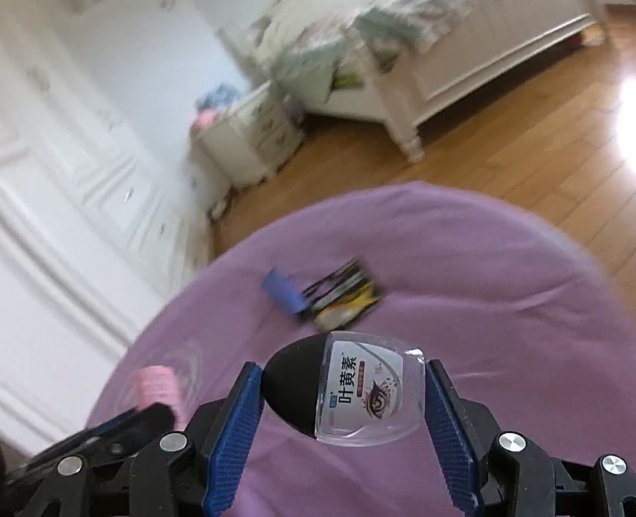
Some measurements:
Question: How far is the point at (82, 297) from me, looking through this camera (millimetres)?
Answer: ~757 millimetres

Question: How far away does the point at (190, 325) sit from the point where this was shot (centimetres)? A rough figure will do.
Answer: ~39 centimetres

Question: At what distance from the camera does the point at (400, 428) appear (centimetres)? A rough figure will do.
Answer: ~10 centimetres

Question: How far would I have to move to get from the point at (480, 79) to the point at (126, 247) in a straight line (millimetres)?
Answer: ~1719 millimetres

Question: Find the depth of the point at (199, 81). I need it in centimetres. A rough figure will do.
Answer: ~273 centimetres

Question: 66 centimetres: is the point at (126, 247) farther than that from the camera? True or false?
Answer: True

